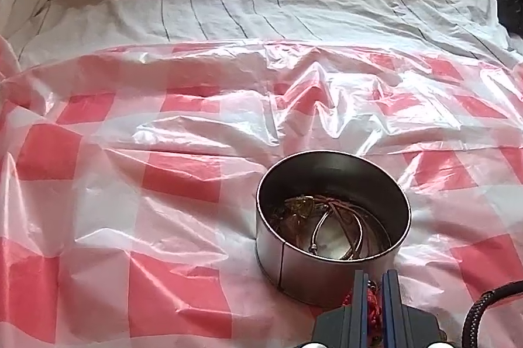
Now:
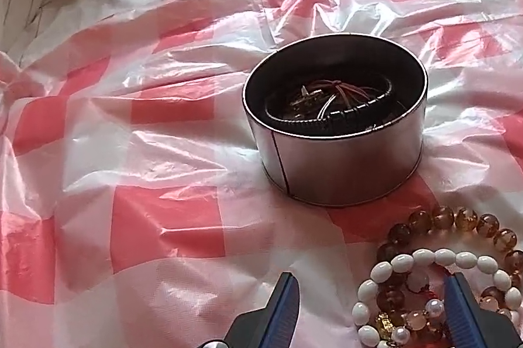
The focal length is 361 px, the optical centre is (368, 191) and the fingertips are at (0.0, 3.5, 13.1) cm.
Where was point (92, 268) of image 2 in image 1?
[104, 325]
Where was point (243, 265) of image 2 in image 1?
[244, 347]
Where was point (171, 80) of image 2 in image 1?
[178, 149]
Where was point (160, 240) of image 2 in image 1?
[178, 316]
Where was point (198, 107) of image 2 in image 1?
[206, 188]
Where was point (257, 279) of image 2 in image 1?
out of view
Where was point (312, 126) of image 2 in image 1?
[311, 240]
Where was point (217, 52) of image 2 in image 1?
[224, 131]
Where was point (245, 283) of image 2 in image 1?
out of view
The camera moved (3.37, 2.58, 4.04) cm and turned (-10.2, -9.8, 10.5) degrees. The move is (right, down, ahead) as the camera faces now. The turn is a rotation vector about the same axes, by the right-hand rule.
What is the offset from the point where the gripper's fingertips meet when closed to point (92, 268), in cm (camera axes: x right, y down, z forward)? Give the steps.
In image 1: (104, 325)
Lens distortion: too large to triangulate
Estimated depth ~ 13.1 cm
Right of the camera ~ -13.1 cm
Down from the camera ~ 3.7 cm
Offset = (right, down, depth) - fingertips = (-13.1, 3.7, 13.1) - (0.0, 3.5, 13.1) = (-13.1, 0.2, 0.0) cm
Would the fingertips close on that exact spot? no
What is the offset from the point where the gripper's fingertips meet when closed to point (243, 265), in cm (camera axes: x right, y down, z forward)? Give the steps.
In image 1: (244, 347)
Lens distortion: noticeable, but triangulation still works here
With the camera's turn undone = (244, 347) rotated by (10.2, 9.8, -10.5) degrees = (337, 284)
Disparity in x = 337 - 243 = 94 px
Pixels from centre = 337 - 368 = -31 px
Depth = (focal length * move right - pixels from centre * move ahead) / disparity = (361 * 3.37 - (-31) * 4.04) / 94 = (1216.57 - (-125.24)) / 94 = 1341.81 / 94 = 14.3 cm
Right of the camera ~ -5.2 cm
Down from the camera ~ 3.1 cm
Offset = (right, down, depth) - fingertips = (-5.2, 3.1, 14.3) - (0.0, 3.5, 13.1) = (-5.2, -0.4, 1.2) cm
Would the fingertips close on that exact spot? no
